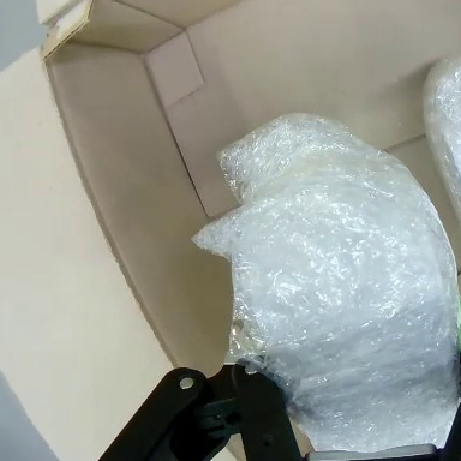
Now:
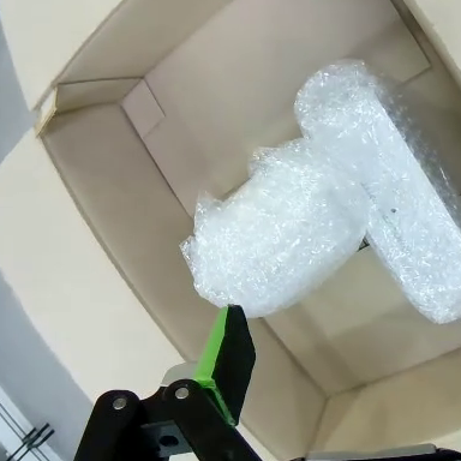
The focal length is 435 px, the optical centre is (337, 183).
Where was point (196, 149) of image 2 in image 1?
[237, 133]
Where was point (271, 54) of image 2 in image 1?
[366, 34]
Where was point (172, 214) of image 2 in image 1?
[189, 211]
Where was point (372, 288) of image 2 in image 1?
hidden
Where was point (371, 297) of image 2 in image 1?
hidden
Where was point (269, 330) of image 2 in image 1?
hidden
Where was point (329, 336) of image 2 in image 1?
hidden
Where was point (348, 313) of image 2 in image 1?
hidden
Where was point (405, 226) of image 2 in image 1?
out of view
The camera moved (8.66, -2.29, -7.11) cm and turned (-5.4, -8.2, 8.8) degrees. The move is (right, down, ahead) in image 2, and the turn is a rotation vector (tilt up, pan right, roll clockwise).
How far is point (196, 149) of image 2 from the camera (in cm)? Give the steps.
In image 1: (237, 133)
Lens distortion: too large to triangulate
Depth by eye ≈ 34.9 cm
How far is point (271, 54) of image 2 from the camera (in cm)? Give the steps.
In image 1: (366, 34)
Lens distortion: too large to triangulate
Depth by eye ≈ 31.3 cm
